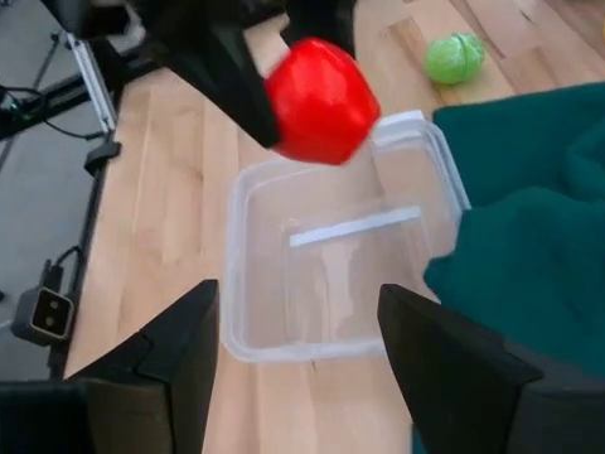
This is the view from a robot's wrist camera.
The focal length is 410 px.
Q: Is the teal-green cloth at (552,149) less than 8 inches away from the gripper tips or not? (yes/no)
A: No.
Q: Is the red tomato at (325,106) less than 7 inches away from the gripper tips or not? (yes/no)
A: Yes.
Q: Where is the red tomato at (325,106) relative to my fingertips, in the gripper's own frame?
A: Right by 0.8 inches, up by 1.7 inches, forward by 3.9 inches.
